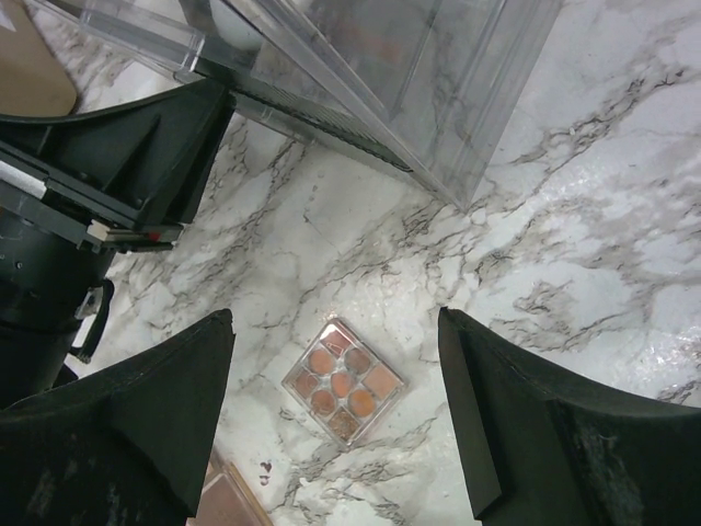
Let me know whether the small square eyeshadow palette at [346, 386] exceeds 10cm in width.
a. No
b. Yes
a
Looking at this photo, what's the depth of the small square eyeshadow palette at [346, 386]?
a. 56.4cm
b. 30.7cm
b
